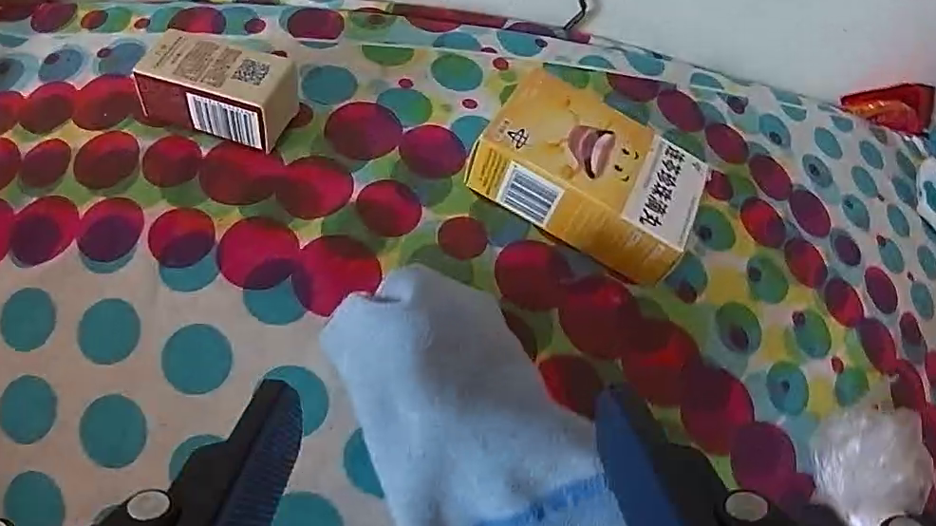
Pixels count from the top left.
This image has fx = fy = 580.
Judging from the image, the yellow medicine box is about 8.4 cm long.
